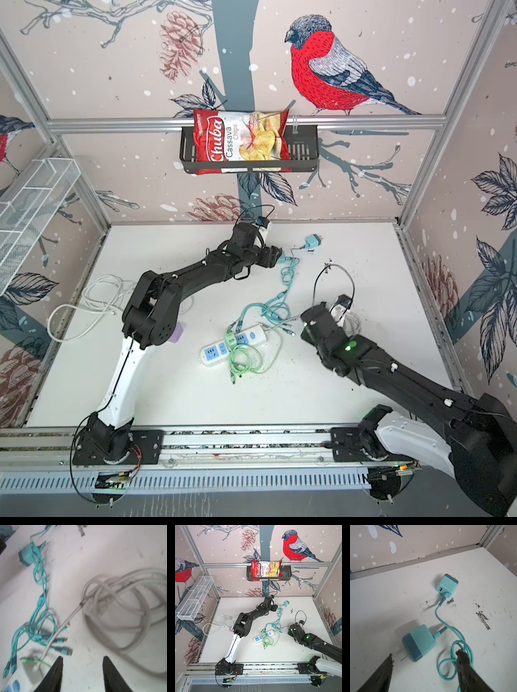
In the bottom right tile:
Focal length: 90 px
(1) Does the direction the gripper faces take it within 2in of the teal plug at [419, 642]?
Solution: yes
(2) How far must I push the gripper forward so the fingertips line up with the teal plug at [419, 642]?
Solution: 4.9cm
